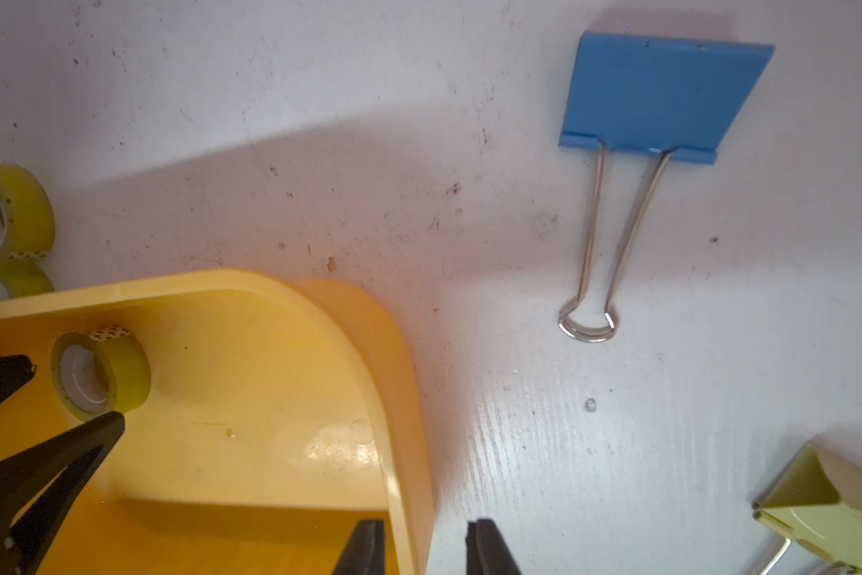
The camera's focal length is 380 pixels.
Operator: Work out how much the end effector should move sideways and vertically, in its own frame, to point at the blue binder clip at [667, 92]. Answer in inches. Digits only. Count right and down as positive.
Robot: [2.8, -3.8]
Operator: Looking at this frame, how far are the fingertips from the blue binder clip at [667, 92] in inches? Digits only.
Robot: 5.5
